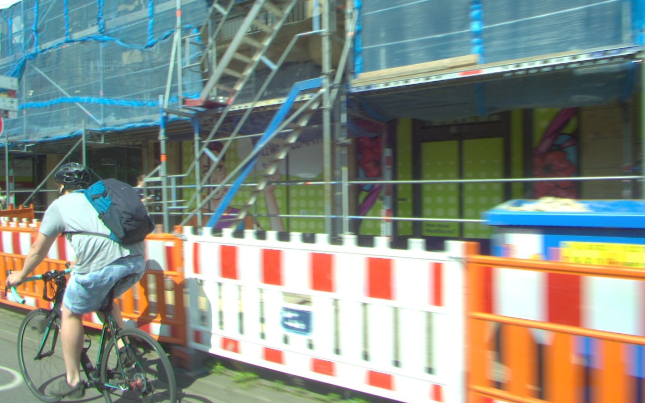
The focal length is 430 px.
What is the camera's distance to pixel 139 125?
7920 millimetres

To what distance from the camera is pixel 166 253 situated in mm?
2744

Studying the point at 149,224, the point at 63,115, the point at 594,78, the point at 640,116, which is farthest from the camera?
the point at 63,115

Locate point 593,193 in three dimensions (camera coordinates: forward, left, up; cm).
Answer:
(638, -387, 12)

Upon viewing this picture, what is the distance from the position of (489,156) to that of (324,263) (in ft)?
11.4

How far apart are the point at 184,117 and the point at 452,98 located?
392 centimetres

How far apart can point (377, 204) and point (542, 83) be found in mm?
3744

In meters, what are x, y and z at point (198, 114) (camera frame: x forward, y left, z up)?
(6.65, 1.98, 1.33)

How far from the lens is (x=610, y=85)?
15.4 feet

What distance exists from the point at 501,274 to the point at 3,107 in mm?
8387

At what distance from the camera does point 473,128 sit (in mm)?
7720

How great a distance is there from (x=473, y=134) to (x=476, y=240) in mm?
1819

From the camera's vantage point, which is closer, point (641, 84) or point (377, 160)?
point (641, 84)

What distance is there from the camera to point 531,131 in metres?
6.89

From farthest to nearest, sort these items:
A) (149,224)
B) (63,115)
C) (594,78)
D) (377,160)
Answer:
(63,115), (377,160), (594,78), (149,224)

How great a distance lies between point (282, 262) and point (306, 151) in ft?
7.42

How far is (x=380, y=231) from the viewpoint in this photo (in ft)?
26.1

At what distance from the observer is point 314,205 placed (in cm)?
874

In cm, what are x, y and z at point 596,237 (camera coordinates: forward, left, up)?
(267, -163, -21)

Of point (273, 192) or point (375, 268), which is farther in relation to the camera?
point (273, 192)

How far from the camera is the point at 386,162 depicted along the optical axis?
21.3 ft

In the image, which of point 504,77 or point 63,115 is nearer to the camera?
point 504,77

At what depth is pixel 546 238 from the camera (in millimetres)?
2790
